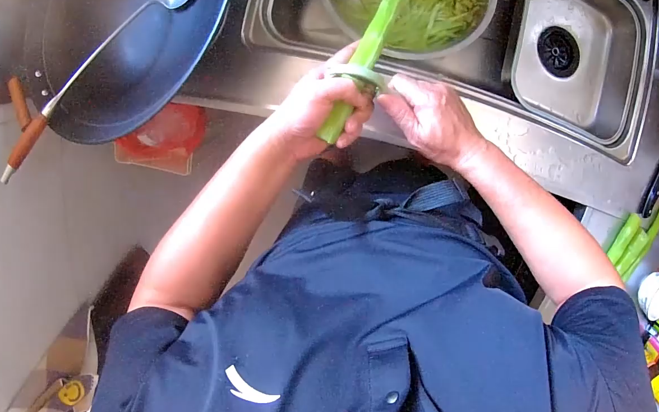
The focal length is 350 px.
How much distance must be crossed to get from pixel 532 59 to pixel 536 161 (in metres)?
0.245

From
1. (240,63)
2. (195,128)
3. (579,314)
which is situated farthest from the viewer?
(195,128)

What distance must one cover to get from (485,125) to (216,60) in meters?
0.431

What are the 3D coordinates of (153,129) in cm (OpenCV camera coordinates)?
(-35.4, -15.5, 61.8)

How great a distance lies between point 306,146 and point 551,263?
29.6 centimetres

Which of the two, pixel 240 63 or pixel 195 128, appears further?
pixel 195 128

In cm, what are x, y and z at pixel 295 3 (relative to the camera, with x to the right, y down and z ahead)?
(-7.1, -42.3, 62.6)

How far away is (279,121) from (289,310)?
19.0 cm

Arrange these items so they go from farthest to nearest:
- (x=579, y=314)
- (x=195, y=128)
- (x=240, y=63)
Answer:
(x=195, y=128), (x=240, y=63), (x=579, y=314)

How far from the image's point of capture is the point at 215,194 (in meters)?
0.337

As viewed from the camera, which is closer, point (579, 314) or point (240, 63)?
point (579, 314)

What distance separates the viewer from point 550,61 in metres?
0.557

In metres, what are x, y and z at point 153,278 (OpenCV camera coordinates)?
(-0.184, 0.074, 0.321)

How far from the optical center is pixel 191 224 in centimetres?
33.1

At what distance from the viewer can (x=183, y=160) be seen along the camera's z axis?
0.712 metres

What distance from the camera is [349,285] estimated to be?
269mm

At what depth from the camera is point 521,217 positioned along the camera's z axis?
336 mm

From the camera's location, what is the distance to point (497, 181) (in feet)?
1.138

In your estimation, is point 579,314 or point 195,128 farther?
point 195,128

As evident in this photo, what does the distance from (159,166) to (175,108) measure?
164 mm

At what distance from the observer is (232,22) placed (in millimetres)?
473

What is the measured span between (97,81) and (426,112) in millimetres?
455

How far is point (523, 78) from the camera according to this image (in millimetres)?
587
